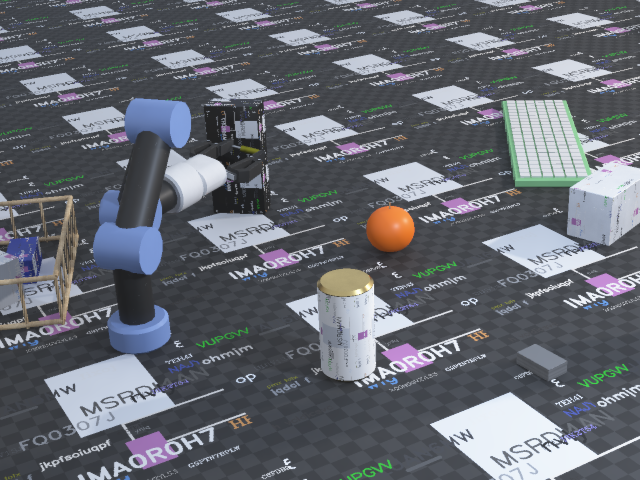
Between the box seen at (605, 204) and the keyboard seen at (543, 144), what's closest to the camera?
The box.

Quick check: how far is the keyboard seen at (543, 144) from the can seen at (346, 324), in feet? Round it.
3 feet.

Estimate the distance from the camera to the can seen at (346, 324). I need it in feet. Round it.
4 feet.

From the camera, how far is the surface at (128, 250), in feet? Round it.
4 feet.

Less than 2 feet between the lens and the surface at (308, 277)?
No.

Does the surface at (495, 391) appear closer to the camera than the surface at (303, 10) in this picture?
Yes.

